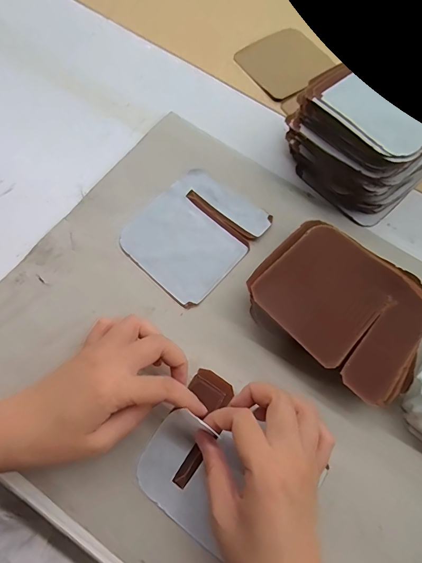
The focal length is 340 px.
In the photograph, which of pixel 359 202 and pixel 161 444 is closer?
pixel 161 444

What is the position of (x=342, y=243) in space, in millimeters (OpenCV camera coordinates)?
(121, -35, 315)

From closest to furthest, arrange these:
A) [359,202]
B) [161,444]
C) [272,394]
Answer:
[272,394]
[161,444]
[359,202]

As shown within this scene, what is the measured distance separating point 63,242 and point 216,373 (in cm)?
19.5

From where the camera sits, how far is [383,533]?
275 millimetres

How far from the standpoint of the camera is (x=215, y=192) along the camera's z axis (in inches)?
14.57

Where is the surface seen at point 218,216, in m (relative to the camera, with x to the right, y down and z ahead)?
(0.008, -0.068, 0.362)

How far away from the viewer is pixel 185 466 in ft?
0.915

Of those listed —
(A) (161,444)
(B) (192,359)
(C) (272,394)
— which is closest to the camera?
(C) (272,394)

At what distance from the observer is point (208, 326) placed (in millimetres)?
324

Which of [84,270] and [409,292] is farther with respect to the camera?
[84,270]

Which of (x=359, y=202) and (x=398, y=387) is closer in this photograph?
(x=398, y=387)

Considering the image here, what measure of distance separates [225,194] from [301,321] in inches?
6.30

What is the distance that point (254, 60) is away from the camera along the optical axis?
0.434 metres

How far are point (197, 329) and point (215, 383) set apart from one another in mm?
51

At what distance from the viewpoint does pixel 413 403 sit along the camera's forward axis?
292 mm

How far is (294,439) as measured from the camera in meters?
0.235

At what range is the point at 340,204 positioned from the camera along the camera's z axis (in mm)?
368

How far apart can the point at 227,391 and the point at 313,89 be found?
0.940 ft

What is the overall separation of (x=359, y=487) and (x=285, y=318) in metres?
0.150

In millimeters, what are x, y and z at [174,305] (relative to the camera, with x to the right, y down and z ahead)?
(-34, 22, 327)

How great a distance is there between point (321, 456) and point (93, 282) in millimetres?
243

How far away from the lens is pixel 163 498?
0.886ft
